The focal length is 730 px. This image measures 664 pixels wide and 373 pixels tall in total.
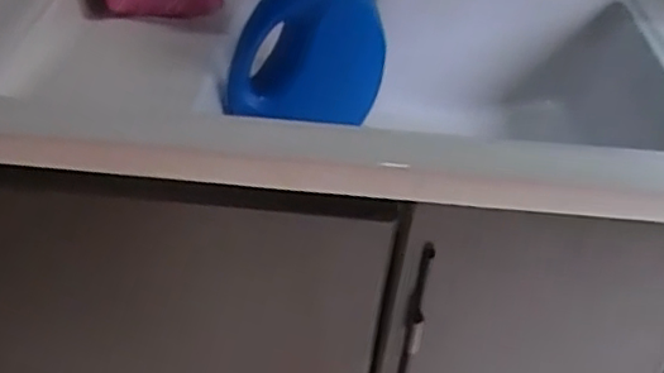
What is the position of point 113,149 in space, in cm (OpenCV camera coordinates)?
(-19.5, -3.3, 63.6)

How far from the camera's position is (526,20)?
95.7cm

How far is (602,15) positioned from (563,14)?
4.8cm

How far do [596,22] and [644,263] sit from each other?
13.16 inches

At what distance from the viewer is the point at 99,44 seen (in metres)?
0.82

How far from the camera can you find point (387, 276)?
747 millimetres

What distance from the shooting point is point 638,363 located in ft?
2.65

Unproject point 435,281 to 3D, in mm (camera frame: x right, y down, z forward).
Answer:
(102, 93, 754)

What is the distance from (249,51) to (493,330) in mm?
400

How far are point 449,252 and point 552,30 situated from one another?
0.39 m

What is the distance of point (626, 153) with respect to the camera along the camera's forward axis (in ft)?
2.21

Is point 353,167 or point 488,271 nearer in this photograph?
point 353,167

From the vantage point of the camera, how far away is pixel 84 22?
0.85 meters

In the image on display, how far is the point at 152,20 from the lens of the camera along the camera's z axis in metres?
0.91

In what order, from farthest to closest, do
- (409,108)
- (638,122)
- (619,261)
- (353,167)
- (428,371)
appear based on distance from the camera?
(409,108)
(638,122)
(428,371)
(619,261)
(353,167)

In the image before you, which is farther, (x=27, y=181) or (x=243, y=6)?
(x=243, y=6)

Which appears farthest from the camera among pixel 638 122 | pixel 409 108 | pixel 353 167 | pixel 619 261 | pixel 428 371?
pixel 409 108

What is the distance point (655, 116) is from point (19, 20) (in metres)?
0.75

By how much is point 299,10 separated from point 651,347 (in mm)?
501

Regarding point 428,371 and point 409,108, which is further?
point 409,108

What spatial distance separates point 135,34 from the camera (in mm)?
880

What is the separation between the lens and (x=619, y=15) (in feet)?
2.91

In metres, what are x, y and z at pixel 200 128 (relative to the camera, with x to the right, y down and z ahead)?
(-0.122, -0.054, 0.663)
